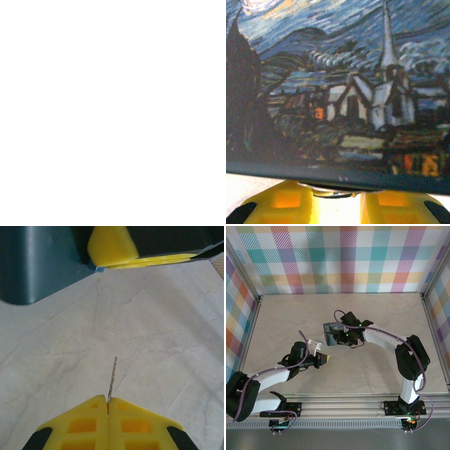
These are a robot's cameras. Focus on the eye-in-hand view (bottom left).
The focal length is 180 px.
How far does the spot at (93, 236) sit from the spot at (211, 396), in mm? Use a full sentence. Measured point to point, the spot at (211, 396) and the spot at (93, 236) are 285 millimeters apart.
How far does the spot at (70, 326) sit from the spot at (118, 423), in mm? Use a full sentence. Measured point to point, the spot at (118, 423) and the spot at (70, 326) are 142 millimeters apart.
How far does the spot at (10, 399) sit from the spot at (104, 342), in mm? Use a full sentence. Measured point to point, the spot at (104, 342) and the spot at (10, 399) are 109 millimeters apart.
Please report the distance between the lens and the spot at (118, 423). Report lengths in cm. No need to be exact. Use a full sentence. Relative to the camera, the spot at (118, 423) sits at a depth of 7 centimeters.
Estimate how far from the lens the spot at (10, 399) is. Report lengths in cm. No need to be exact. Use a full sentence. Measured from the camera, the spot at (10, 399) is 14 centimeters away.
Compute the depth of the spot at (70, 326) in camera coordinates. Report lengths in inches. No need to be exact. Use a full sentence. The distance from the camera to the spot at (70, 326) is 8 inches.
